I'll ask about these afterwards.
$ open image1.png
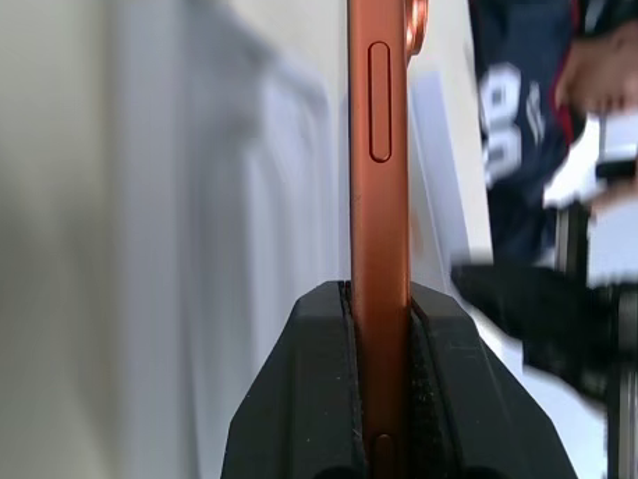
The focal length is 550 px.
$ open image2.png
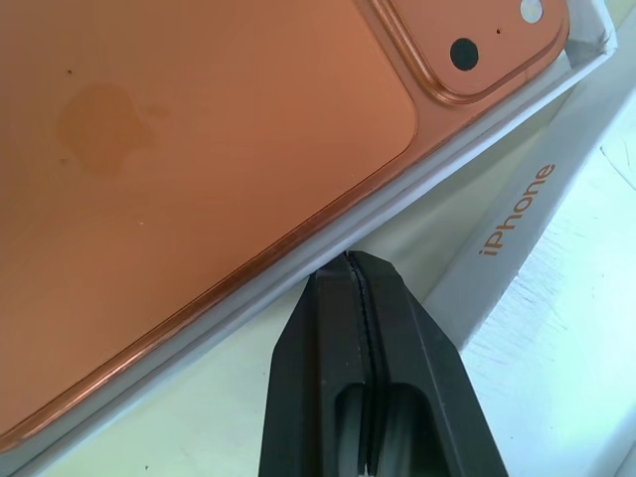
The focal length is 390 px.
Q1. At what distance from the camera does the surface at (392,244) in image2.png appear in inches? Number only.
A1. 4.2

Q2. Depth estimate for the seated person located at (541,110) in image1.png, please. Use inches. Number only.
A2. 37.2

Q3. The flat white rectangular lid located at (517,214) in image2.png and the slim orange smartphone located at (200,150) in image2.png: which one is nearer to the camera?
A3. slim orange smartphone

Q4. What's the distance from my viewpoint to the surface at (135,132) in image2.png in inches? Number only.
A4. 3.1

